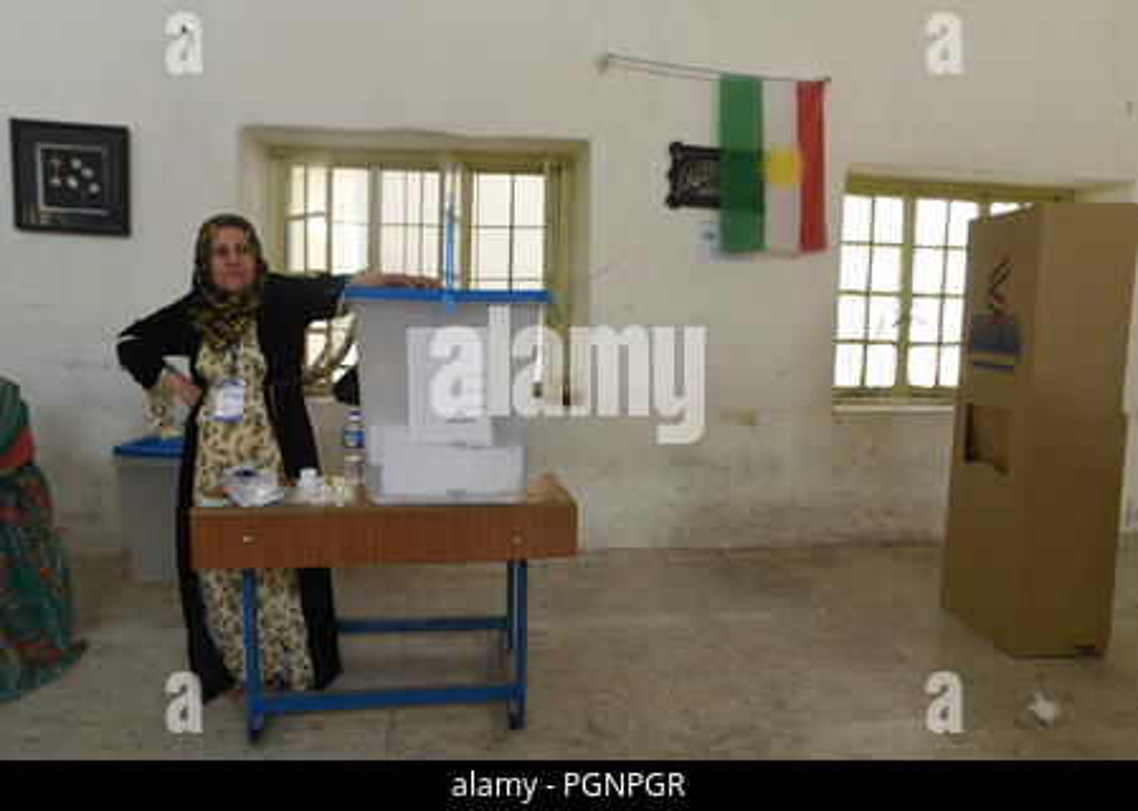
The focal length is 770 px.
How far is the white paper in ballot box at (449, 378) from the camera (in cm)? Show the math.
Endpoints: (450, 325), (450, 444)
Physical span ~ 30.8 cm
Span in pixels = 444 - 325 = 119 px
Depth = focal length * physical span / span in pixels = 770 * 30.8 / 119 = 199.3 cm
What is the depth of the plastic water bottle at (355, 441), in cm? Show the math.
Endpoints: (352, 408), (354, 484)
Physical span ~ 24.0 cm
Span in pixels = sqrt((354 - 352)**2 + (484 - 408)**2) = 76 px
Depth = focal length * physical span / span in pixels = 770 * 24.0 / 76 = 243.2 cm
